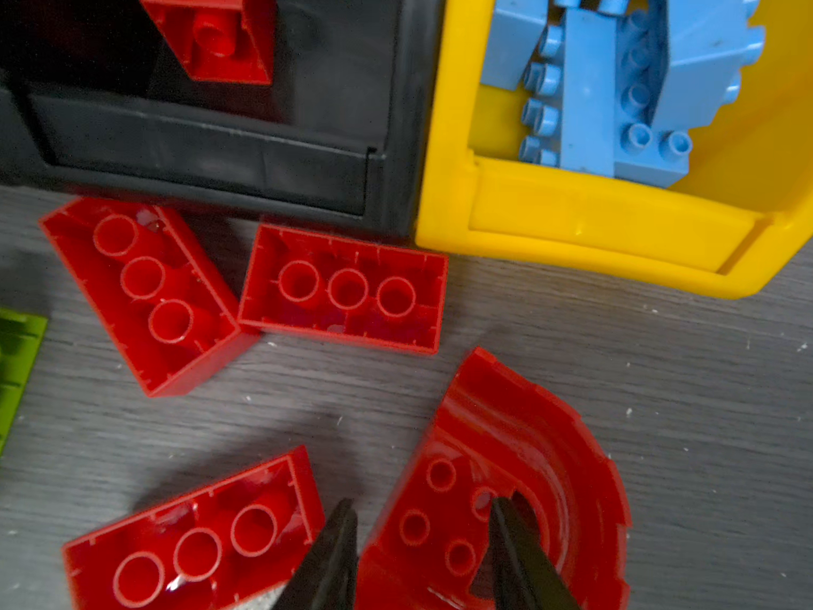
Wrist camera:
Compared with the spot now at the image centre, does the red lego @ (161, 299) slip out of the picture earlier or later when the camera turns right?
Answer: Earlier.
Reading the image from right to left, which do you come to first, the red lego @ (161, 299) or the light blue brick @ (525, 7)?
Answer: The light blue brick.
